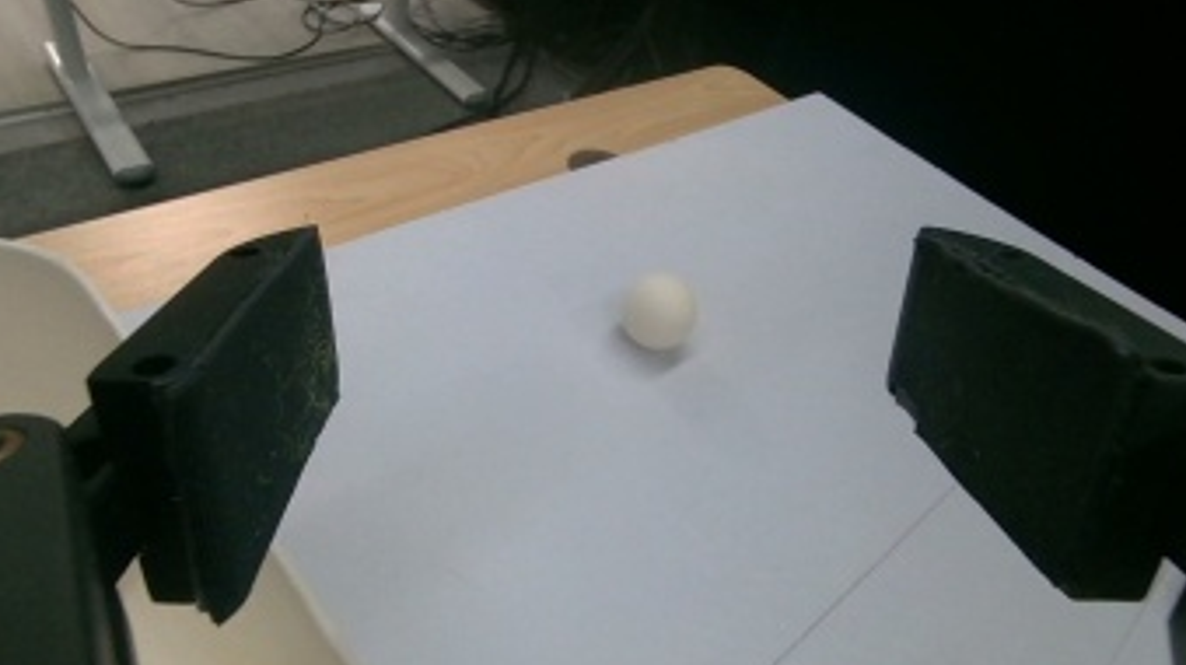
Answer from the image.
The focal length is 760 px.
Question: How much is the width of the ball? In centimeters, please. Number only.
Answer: 3.8

